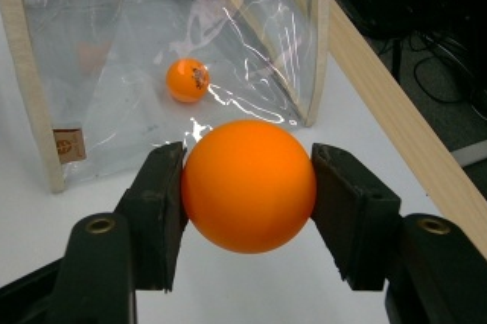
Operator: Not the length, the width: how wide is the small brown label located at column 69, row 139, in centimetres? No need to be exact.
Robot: 2 cm
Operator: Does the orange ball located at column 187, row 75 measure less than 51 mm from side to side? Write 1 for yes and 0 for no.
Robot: 1
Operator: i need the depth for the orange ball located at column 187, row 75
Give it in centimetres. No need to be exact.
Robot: 30 cm
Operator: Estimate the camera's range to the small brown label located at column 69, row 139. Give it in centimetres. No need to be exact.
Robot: 23 cm
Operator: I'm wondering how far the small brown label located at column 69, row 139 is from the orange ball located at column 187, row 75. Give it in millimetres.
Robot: 118 mm
